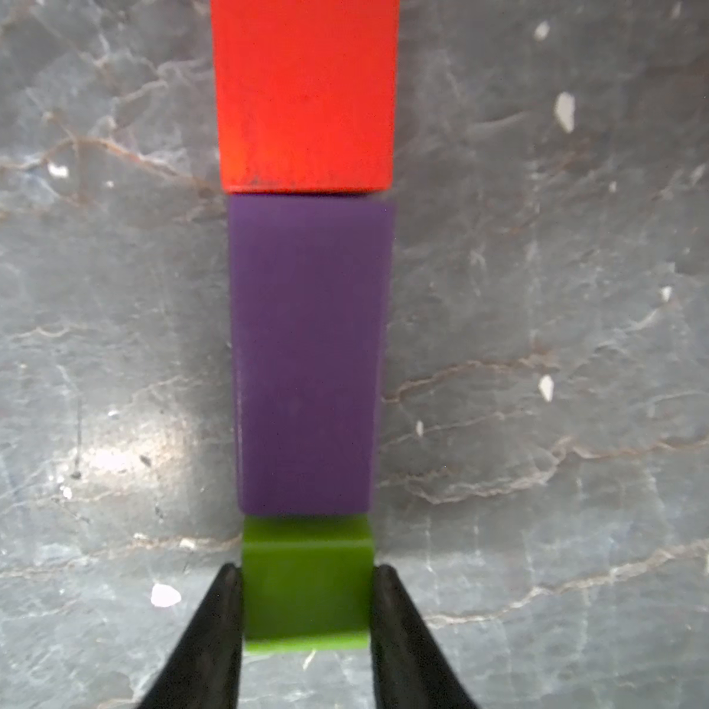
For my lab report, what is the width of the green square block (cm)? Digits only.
2.8
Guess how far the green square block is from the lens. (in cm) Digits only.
8.6
